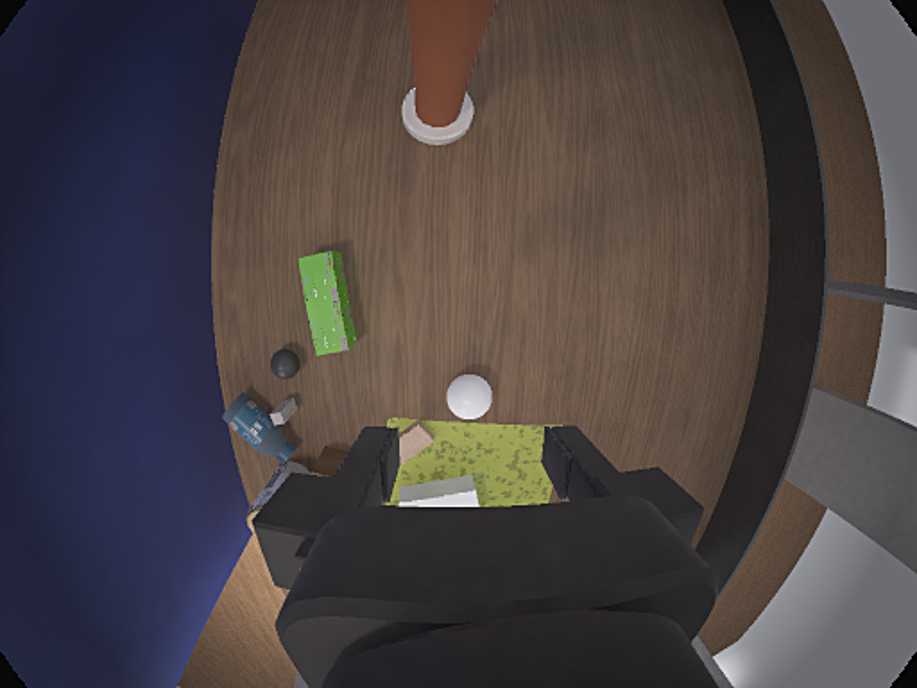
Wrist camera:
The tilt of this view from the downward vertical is 13°.
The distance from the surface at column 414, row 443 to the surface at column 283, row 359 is 7.9 inches.
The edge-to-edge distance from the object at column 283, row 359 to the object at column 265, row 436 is 2.4 inches.
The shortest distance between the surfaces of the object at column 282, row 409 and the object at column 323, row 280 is 3.6 inches.
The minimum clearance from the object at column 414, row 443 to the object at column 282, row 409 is 5.3 inches.
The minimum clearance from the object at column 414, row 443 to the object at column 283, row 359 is 6.1 inches.
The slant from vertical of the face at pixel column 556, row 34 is 90°.
